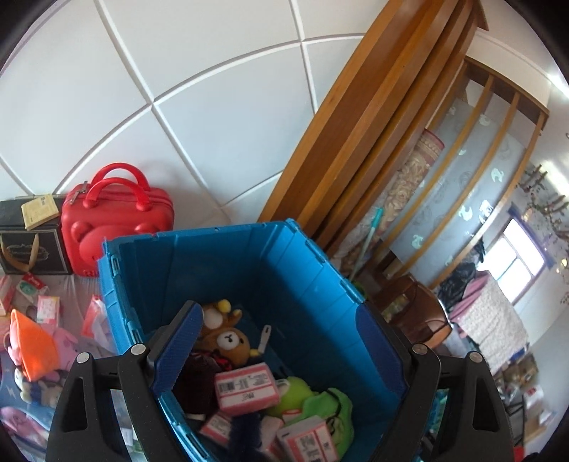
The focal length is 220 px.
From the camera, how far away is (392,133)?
63.9 centimetres

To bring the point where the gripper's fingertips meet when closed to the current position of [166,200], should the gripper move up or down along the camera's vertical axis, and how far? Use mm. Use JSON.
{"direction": "up", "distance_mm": 138}

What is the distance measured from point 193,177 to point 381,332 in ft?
2.087

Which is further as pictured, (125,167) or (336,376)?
(336,376)

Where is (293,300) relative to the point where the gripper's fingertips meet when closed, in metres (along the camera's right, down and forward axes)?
(0.031, 0.104, 0.391)

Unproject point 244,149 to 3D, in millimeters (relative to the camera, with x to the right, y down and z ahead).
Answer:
(-109, -283, 616)

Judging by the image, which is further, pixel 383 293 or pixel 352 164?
pixel 383 293

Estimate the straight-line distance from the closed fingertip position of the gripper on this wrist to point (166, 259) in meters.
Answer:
0.291

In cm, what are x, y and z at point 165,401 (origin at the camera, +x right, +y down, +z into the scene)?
(-10.8, 14.9, 14.6)

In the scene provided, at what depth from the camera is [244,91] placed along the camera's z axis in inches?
18.67

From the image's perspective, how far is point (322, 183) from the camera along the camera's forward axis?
0.713 metres

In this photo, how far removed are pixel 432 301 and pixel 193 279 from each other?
3.529ft

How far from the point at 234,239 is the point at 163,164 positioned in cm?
31.6

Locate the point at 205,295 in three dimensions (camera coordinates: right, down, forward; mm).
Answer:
(-179, 124, 488)

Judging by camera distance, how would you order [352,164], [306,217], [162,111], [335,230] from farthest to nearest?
[335,230], [306,217], [352,164], [162,111]

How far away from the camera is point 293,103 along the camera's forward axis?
0.569 m

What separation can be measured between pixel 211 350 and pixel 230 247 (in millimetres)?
229

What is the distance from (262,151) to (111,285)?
58.0 cm

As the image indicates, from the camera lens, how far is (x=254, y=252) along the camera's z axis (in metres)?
0.518

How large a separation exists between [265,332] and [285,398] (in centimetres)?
19.6

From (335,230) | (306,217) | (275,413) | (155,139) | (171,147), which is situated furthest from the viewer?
(335,230)

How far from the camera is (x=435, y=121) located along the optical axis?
969mm

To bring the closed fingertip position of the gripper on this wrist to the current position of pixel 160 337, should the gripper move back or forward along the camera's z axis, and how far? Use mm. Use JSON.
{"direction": "back", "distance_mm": 52}

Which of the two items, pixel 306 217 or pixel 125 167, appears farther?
pixel 306 217

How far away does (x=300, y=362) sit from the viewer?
519mm

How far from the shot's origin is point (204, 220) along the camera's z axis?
0.732 m

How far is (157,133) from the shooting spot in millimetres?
438
